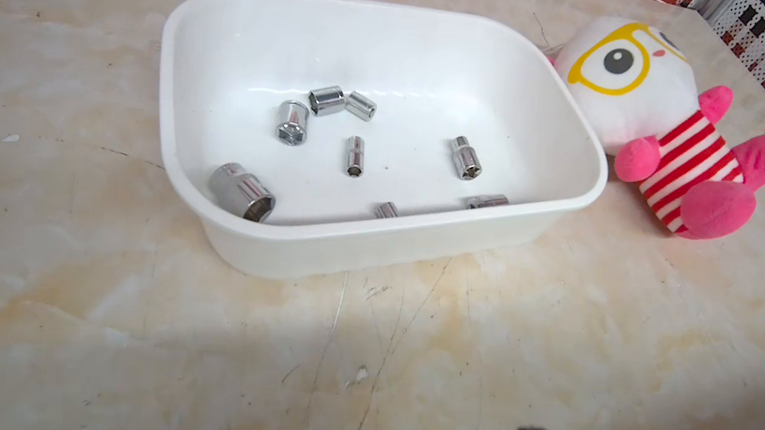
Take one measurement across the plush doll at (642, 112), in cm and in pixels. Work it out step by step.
Actual size: about 17.9 cm
Opposite edges: (562, 47), (755, 204)
Apparent size = sqrt((755 - 562)^2 + (204 - 47)^2) = 249 px
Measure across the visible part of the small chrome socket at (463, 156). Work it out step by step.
Actual size: about 3.2 cm
Opposite edges: (456, 137), (472, 178)
Apparent size = sqrt((472 - 456)^2 + (178 - 137)^2) = 44 px
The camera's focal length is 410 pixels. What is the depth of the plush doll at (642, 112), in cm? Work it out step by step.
Depth = focal length * actual size / apparent size = 410 * 17.9 / 249 = 29.5 cm
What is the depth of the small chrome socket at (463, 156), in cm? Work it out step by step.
Depth = focal length * actual size / apparent size = 410 * 3.2 / 44 = 29.8 cm
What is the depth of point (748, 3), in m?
0.668
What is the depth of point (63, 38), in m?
0.267
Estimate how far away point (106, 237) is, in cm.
21.0
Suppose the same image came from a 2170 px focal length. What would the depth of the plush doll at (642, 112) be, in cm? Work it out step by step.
Depth = focal length * actual size / apparent size = 2170 * 17.9 / 249 = 156.0 cm
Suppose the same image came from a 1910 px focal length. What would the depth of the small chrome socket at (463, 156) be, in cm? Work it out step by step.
Depth = focal length * actual size / apparent size = 1910 * 3.2 / 44 = 138.9 cm
